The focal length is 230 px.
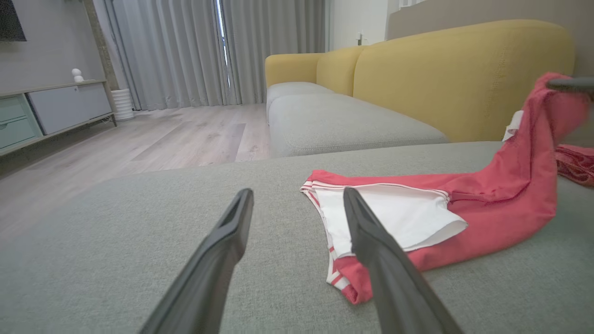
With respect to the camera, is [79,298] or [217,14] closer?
[79,298]

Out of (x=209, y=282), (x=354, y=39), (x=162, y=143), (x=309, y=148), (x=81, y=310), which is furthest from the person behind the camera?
(x=354, y=39)

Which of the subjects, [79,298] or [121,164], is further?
[121,164]

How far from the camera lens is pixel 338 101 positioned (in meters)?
1.189

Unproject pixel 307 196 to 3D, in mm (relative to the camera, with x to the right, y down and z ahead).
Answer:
(15, 27, 316)

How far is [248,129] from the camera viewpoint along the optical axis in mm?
2160

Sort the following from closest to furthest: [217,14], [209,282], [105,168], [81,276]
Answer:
[209,282] < [81,276] < [105,168] < [217,14]

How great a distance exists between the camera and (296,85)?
2198mm

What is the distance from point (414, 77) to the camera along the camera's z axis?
0.946 m

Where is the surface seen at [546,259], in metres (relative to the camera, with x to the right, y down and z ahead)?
(0.251, 0.083, 0.213)

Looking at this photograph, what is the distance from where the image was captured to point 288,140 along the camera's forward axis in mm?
720

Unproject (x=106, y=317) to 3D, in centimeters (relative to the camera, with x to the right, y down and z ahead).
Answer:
(-15.7, 11.6, 17.7)

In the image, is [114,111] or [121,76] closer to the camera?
[114,111]

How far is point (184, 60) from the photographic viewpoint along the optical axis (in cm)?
320.9

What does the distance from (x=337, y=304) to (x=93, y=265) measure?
0.246 metres

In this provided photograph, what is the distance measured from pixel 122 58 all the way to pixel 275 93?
272.7 centimetres

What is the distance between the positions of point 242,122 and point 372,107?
5.466 ft

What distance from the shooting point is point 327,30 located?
10.258ft

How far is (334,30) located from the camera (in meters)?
2.851

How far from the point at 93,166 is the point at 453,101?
2.006 m

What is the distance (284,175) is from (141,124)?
9.195ft

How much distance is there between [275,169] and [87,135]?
2689 millimetres

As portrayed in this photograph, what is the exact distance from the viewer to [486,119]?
2.192 feet
